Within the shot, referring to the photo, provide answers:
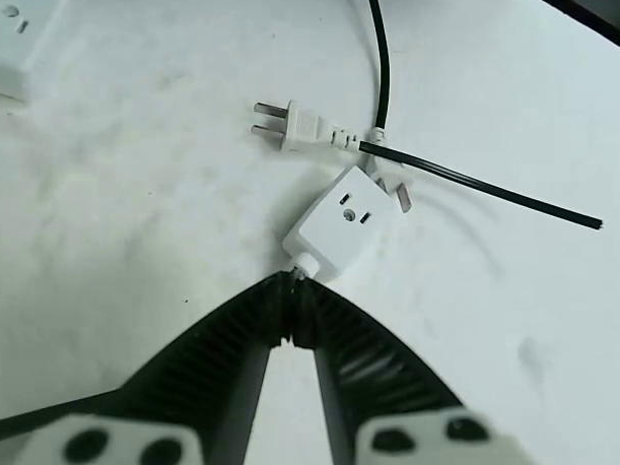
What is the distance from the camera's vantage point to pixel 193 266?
17.9 centimetres

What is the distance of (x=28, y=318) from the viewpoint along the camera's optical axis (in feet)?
0.494

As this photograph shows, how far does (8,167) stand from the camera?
0.545 feet

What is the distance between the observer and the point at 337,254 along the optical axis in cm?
18.4

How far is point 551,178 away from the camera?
294 millimetres

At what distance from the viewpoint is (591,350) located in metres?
0.248

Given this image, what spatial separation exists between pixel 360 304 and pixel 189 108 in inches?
4.57

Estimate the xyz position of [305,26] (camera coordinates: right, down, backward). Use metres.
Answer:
(-0.002, -0.116, -0.258)

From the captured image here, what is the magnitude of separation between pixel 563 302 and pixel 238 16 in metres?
0.232

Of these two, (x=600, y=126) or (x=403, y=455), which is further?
(x=600, y=126)

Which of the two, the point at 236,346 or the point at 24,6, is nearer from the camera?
the point at 236,346

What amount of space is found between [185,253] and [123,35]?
0.108m

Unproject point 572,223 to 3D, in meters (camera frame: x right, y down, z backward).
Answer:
(0.160, -0.005, -0.284)

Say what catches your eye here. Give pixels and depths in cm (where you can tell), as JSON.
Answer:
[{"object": "white square outlet socket", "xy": [341, 221], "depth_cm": 19.1}, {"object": "black cord", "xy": [473, 181]}, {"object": "loose white two-prong plug", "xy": [295, 127], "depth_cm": 20.9}, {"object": "white bench", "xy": [138, 209], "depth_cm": 17.9}]

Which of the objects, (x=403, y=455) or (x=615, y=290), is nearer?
(x=403, y=455)

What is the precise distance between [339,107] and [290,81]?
0.029m

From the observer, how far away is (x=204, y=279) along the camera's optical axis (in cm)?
17.9

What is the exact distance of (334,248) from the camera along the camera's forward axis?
185 mm
